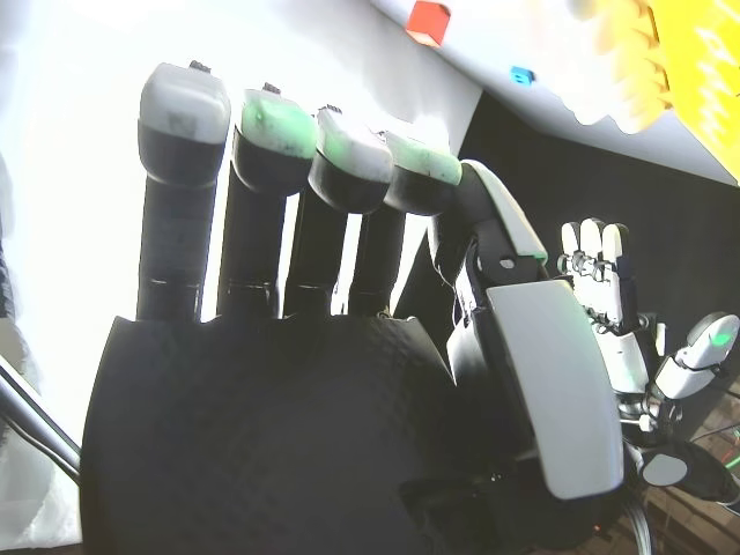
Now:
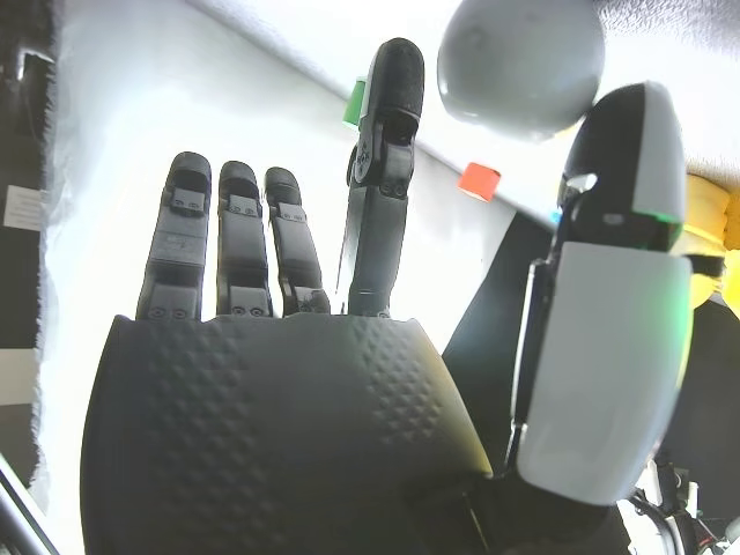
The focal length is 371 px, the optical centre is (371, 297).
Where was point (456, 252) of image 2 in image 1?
[419, 137]
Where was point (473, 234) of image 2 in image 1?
[435, 117]
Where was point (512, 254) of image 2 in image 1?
[480, 143]
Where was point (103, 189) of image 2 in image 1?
[28, 46]
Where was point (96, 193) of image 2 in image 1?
[22, 52]
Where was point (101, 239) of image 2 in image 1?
[36, 105]
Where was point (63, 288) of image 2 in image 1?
[5, 161]
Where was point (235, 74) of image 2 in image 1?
out of view
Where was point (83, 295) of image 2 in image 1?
[29, 168]
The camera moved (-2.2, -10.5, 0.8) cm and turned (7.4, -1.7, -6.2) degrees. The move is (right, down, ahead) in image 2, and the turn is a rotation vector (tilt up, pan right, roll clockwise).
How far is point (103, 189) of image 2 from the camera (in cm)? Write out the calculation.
Match in image 1: (28, 46)
Lens distortion: too large to triangulate
Depth by eye ≈ 30.4 cm
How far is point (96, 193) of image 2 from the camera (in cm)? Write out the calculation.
Match in image 1: (22, 52)
Lens distortion: too large to triangulate
Depth by eye ≈ 30.3 cm
